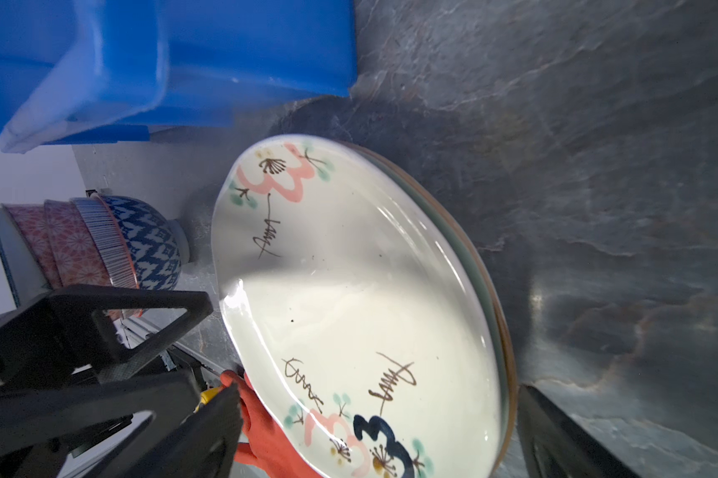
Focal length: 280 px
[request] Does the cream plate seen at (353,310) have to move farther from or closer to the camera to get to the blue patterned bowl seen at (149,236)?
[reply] farther
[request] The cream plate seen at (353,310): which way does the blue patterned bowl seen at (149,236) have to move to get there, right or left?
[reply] right
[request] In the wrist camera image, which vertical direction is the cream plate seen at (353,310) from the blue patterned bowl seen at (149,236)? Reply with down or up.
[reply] down
